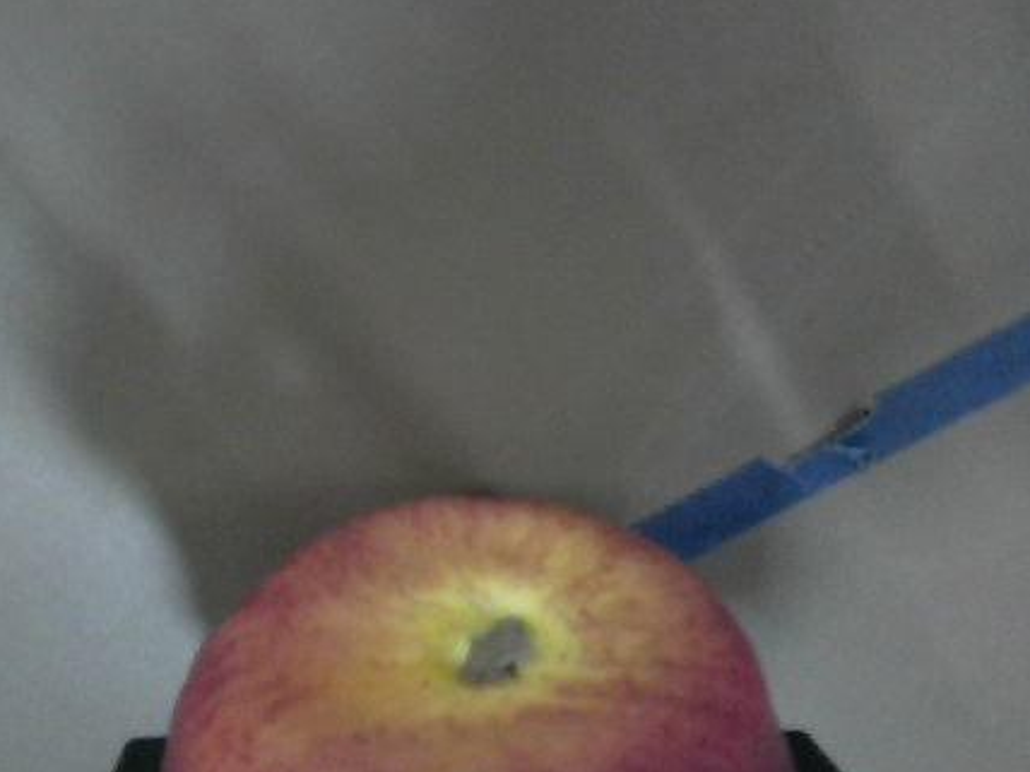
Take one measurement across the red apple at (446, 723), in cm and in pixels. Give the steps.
Physical size ≈ 6.9 cm
Endpoints: (174, 723), (776, 723)
Size in the image = 776 − 174 = 602 px
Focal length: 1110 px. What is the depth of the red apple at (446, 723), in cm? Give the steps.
Distance = focal length × physical size / size in the image = 1110 × 6.9 / 602 = 12.7 cm
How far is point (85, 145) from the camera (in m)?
0.132
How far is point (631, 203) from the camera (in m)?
0.136
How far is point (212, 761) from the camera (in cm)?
11.9
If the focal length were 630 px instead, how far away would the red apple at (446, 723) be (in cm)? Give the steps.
Distance = focal length × physical size / size in the image = 630 × 6.9 / 602 = 7.2 cm
